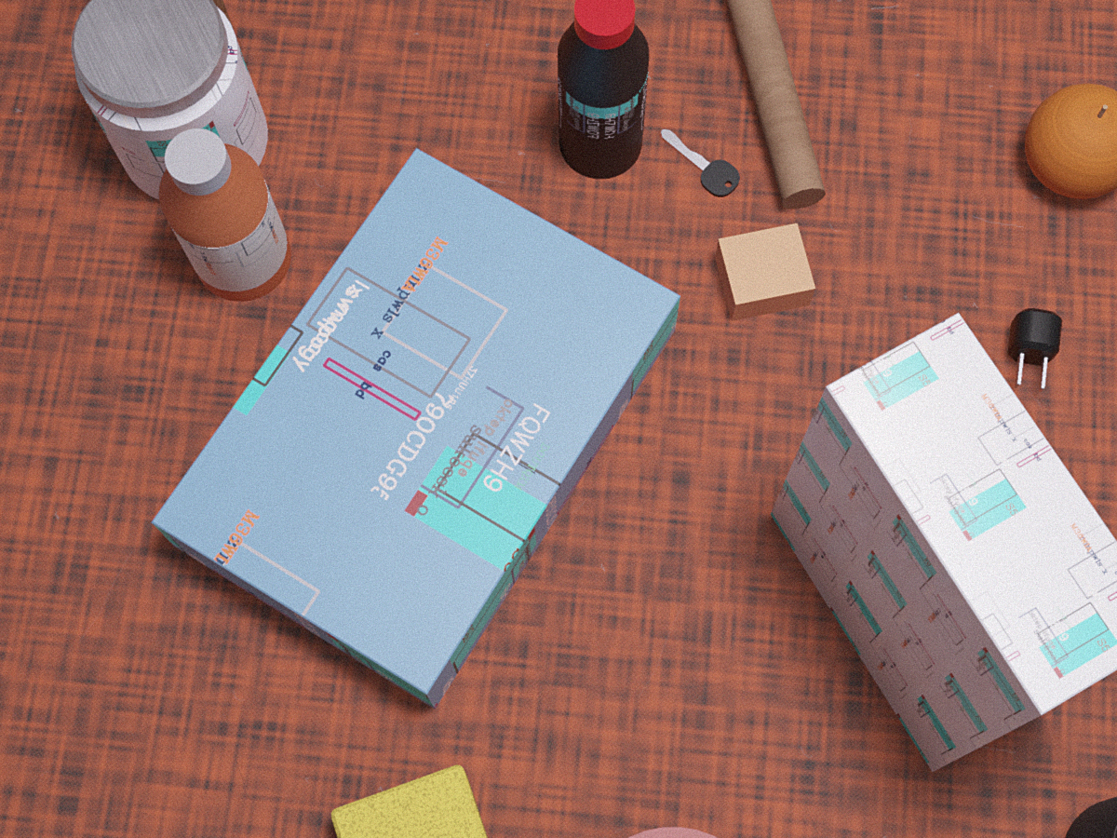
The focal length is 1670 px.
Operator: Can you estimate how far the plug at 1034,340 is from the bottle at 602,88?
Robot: 264 millimetres
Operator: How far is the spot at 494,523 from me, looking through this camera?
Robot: 833 millimetres
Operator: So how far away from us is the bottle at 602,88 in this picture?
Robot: 852 millimetres
